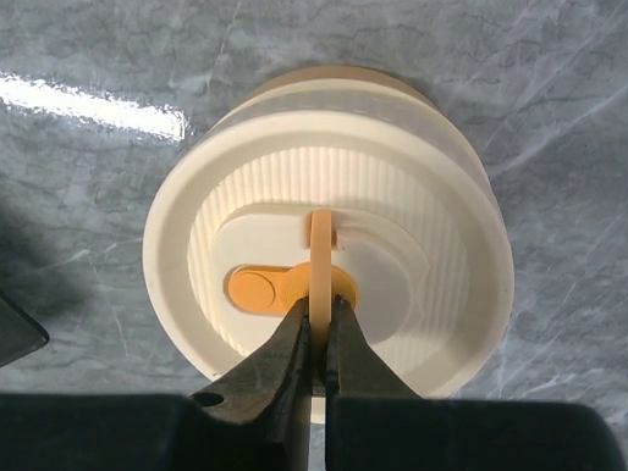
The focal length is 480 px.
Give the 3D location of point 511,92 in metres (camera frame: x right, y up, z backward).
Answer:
(0.079, 0.057, -0.189)

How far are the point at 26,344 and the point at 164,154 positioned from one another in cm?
11.1

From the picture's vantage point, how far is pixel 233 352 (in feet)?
0.57

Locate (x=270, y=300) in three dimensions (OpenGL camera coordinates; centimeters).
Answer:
(-1.3, -2.0, -15.0)

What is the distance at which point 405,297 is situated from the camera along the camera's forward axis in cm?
14.3

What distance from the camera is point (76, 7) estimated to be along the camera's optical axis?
182 millimetres

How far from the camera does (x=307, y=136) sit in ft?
0.42

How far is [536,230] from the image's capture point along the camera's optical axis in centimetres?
21.8

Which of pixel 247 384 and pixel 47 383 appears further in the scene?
pixel 47 383

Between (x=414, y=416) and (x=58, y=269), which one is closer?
(x=414, y=416)

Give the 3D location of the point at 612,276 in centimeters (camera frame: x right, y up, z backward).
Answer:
(14.9, -2.0, -22.9)

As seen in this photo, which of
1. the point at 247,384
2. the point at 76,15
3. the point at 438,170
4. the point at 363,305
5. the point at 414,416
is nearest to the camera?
the point at 414,416

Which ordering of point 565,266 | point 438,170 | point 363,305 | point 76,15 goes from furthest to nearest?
point 565,266
point 76,15
point 363,305
point 438,170

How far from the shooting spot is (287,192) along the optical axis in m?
0.14

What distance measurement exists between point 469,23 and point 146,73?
126 millimetres

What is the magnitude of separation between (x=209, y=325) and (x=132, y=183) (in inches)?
3.25

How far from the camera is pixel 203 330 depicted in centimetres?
17.1

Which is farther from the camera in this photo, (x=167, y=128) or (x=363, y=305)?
(x=167, y=128)

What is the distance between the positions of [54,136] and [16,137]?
16 mm

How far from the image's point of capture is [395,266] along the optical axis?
0.14m

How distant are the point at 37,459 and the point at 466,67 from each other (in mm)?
190

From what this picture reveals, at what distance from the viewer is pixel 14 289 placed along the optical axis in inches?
9.75

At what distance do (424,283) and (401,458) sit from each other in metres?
0.12
